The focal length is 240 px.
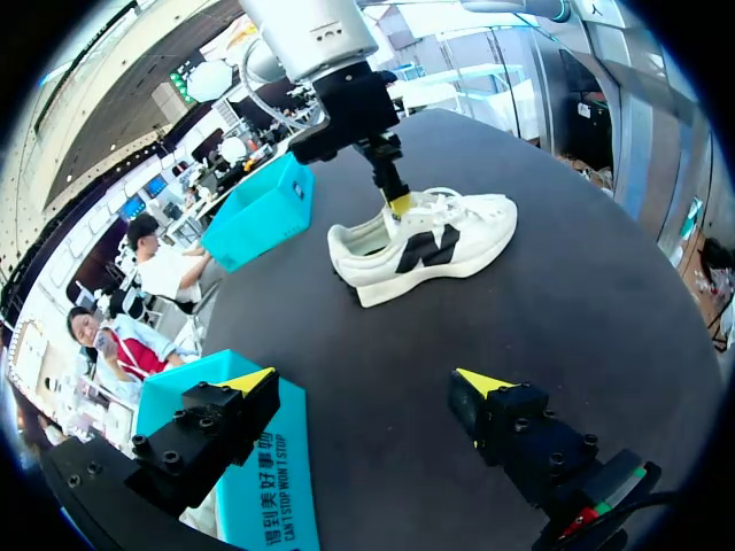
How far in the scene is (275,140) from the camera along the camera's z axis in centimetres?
467.9

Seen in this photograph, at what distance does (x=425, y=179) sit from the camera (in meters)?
0.527

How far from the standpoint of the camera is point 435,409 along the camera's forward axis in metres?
0.237

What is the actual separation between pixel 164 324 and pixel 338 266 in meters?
3.876

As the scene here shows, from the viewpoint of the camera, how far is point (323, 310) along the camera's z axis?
1.325 ft

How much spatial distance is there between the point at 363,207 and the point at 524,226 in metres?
0.359

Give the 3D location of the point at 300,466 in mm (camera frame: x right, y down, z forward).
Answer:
(-79, 226, 226)

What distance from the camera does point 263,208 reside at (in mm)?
536

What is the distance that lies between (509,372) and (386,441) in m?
0.160

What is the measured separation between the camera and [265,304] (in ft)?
1.584

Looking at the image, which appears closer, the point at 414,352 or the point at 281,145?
the point at 414,352

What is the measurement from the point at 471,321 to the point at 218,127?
23.099 ft

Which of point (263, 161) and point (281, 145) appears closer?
point (263, 161)

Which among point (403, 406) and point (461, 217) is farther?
point (461, 217)

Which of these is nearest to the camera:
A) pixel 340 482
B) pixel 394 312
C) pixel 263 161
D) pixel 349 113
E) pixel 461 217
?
pixel 349 113

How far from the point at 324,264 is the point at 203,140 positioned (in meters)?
6.714

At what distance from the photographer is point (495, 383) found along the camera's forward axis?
0.081 meters

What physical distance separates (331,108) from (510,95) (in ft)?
6.966

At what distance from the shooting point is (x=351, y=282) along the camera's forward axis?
331 millimetres

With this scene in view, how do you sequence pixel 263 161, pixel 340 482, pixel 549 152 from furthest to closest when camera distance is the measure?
pixel 263 161, pixel 549 152, pixel 340 482

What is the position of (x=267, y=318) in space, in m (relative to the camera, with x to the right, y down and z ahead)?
(-0.196, 0.074, 0.454)

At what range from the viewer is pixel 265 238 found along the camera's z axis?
1.970 feet

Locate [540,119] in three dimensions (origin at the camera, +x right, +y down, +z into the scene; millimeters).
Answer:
(1468, -1355, 1289)
